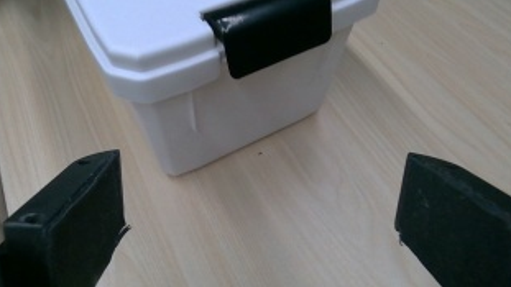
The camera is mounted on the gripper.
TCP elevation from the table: 6.7 inches
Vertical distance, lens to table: 10.6 inches
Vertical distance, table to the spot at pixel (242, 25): 5.8 inches
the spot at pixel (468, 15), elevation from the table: 0.0 inches
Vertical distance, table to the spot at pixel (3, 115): 0.0 inches
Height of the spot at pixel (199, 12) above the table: 5.8 inches
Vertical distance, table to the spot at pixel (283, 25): 5.6 inches
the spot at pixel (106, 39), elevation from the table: 5.8 inches
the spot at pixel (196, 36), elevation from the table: 5.7 inches
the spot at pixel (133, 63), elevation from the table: 5.6 inches
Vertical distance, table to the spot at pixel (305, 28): 5.4 inches
